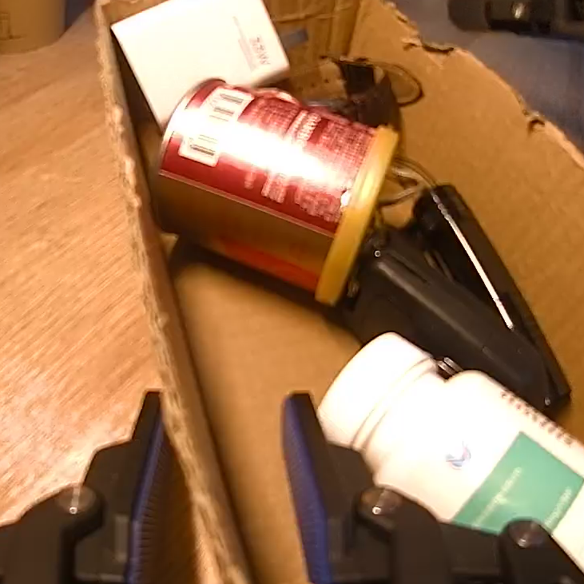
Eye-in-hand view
[request] how wide the red-and-gold metal can is (cm)? Round it. Reply in plain English.
[reply] 6 cm or so.
[request] farther from camera: the white plastic pill bottle or the red-and-gold metal can? Reply in plain English.
[reply] The red-and-gold metal can is the farther one.
